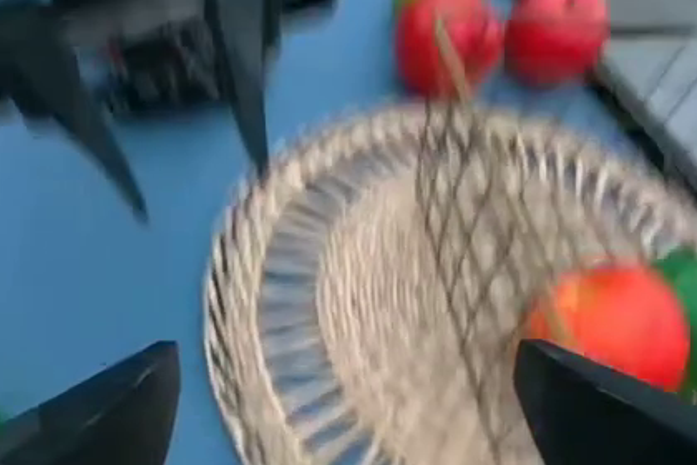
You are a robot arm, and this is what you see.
For alignment with the basket at column 427, row 332, the direction of travel is right.
For the fingertips to be even with the basket at column 427, row 332, the arm must advance 17 centimeters.
